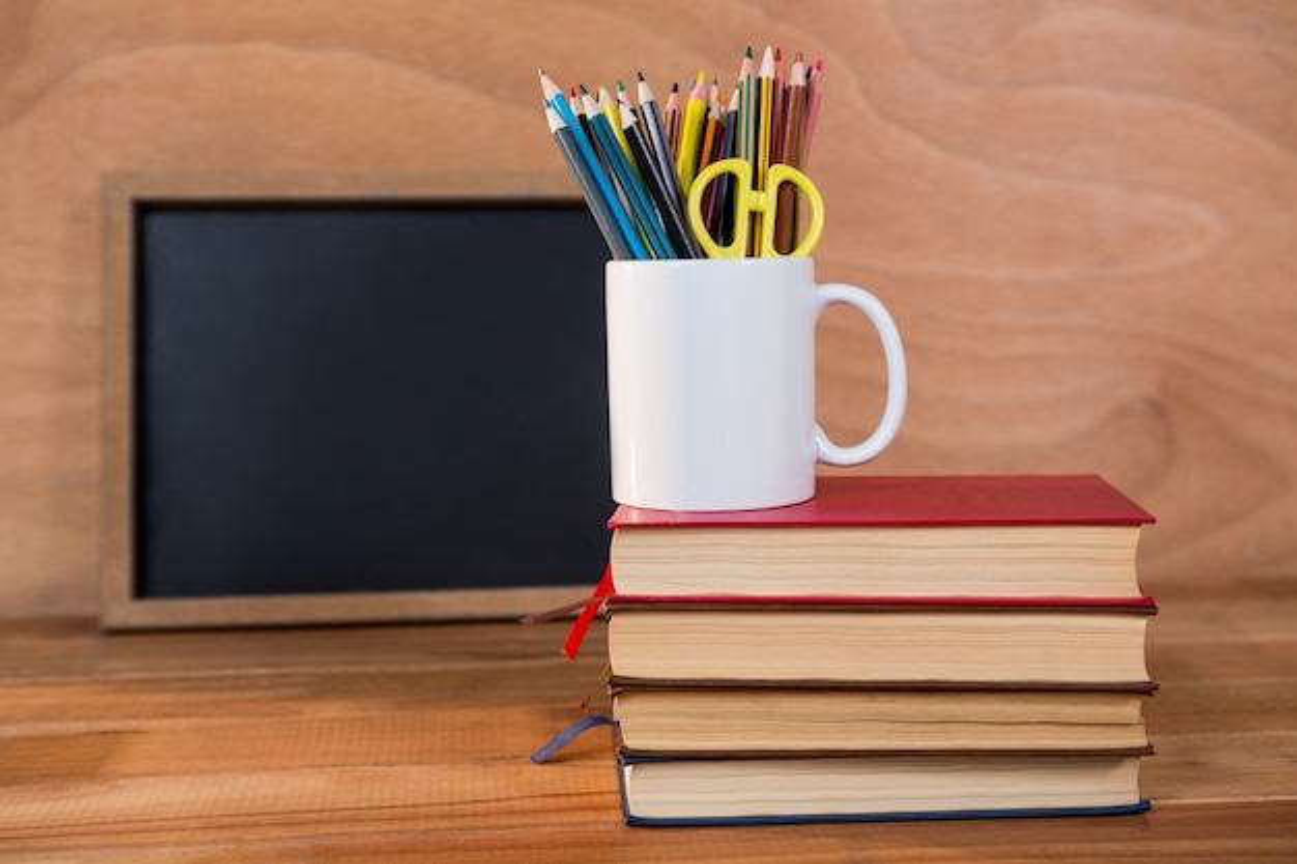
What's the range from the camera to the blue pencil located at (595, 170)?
87.7 cm
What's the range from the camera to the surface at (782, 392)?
88.6 cm
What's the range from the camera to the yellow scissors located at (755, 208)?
89.1 cm
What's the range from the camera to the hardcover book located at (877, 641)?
84.6 cm
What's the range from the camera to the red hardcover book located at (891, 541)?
84.5 cm
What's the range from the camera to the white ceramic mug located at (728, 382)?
87.6 cm
